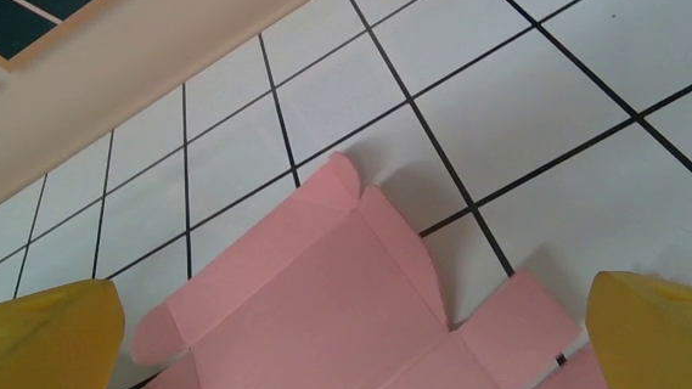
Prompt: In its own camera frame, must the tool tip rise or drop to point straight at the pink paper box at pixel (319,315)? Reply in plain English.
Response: Needs to go down.

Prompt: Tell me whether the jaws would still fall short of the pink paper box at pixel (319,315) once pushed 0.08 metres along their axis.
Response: Yes

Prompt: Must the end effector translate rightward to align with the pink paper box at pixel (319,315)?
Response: No

